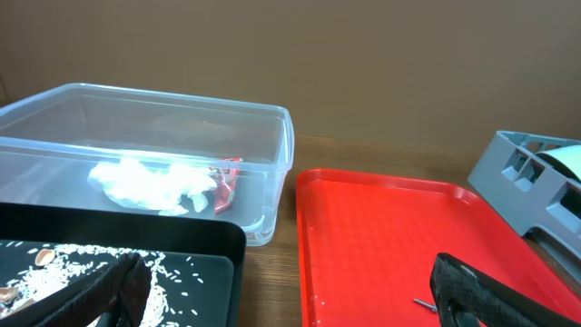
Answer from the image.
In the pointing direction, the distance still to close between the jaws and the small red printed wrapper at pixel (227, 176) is 18.4 cm.
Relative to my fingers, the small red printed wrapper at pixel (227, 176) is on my left.
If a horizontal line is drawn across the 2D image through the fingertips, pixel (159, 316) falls below it.
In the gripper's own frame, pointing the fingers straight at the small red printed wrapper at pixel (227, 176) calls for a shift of 6.2 cm left and 6.6 cm down.
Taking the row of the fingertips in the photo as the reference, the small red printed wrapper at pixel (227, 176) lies above it.
